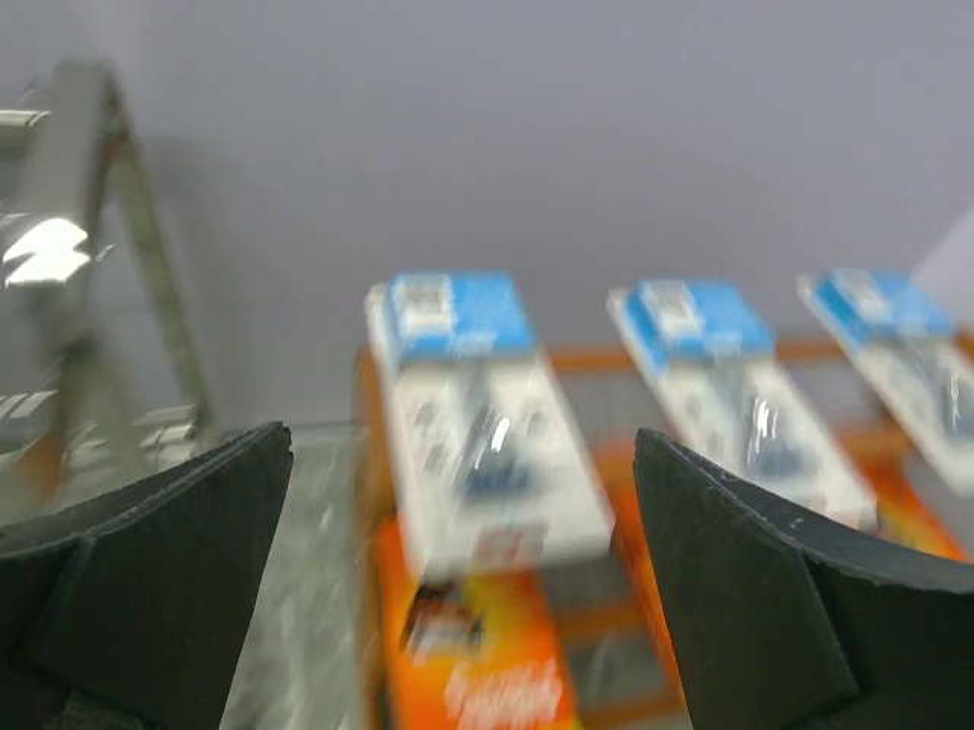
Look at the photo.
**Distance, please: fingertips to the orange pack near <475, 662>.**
The distance separating the orange pack near <475, 662> from the fingertips is 264 mm.

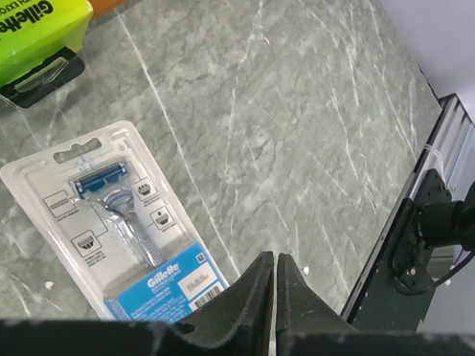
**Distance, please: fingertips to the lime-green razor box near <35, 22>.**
The distance separating the lime-green razor box near <35, 22> from the fingertips is 201 mm.

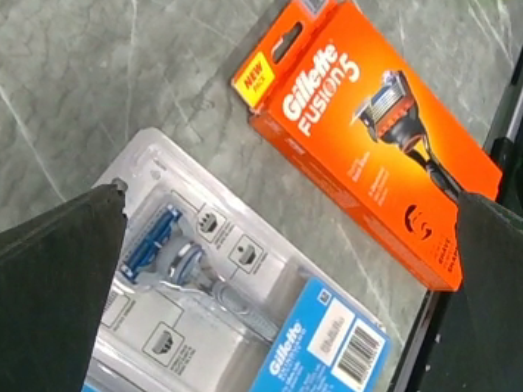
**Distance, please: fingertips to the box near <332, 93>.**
The distance separating the box near <332, 93> from the fingertips is 199 mm.

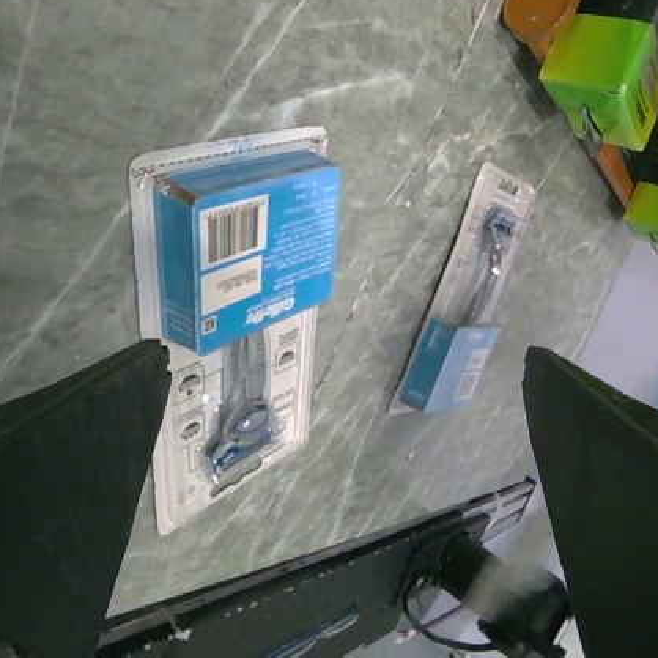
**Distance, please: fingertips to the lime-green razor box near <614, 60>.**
The distance separating the lime-green razor box near <614, 60> from the fingertips is 301 mm.

